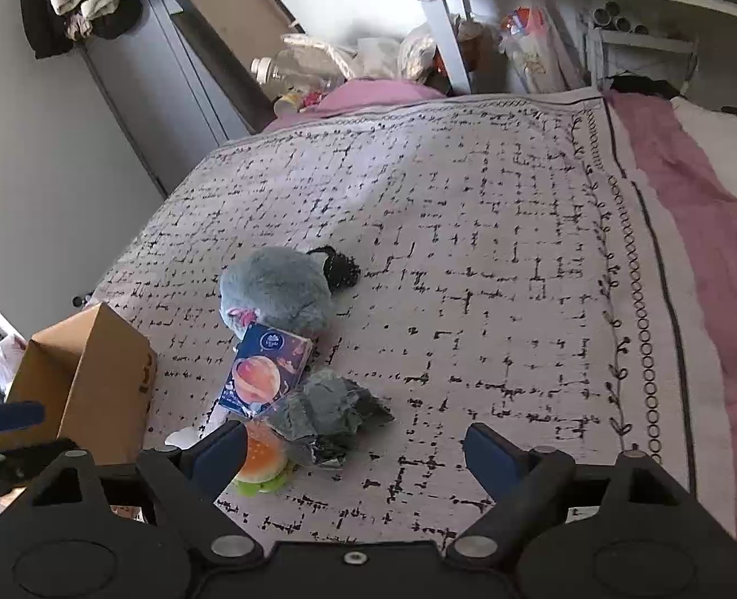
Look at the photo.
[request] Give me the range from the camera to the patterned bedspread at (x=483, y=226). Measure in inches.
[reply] 15.5
